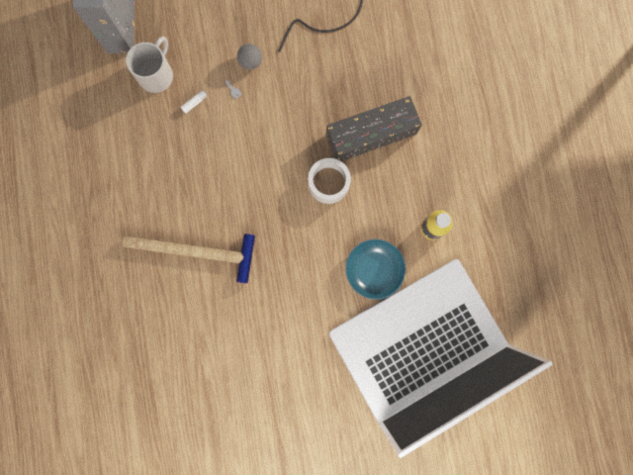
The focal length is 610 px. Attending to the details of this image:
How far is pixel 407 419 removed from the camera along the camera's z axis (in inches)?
49.82

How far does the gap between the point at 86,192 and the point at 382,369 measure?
2.564ft

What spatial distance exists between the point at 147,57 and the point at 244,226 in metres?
0.454

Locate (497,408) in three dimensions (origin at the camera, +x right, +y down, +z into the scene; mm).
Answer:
(409, 386, 1357)

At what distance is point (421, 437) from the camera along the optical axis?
44.95 inches

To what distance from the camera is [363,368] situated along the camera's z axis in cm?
135.4

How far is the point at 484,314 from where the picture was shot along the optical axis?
54.06 inches

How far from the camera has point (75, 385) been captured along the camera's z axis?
135.4 centimetres

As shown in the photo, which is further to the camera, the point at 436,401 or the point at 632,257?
the point at 632,257

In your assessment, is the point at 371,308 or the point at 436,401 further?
the point at 371,308

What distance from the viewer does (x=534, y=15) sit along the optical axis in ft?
4.873

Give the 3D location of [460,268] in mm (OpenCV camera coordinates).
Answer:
(332, 72, 1386)

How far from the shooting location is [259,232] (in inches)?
55.27

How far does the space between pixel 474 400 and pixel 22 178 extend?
1101 millimetres

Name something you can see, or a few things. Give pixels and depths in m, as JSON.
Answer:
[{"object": "bowl", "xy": [375, 269], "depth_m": 1.392}, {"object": "laptop", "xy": [430, 357], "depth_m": 1.358}]

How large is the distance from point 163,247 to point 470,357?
0.731 metres

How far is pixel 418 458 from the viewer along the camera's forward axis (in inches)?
52.78
